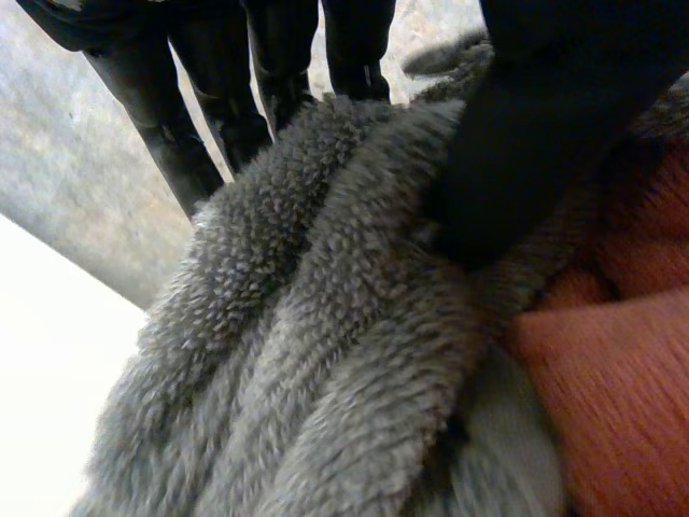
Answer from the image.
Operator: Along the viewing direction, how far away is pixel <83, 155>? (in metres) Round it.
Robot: 0.42
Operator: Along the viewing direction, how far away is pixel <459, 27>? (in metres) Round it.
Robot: 0.43
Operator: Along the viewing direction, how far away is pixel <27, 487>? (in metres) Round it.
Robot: 0.36
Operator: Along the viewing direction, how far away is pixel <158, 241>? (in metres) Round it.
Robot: 0.43
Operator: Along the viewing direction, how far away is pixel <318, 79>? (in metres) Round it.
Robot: 0.43
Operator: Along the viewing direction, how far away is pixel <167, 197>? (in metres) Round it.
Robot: 0.43
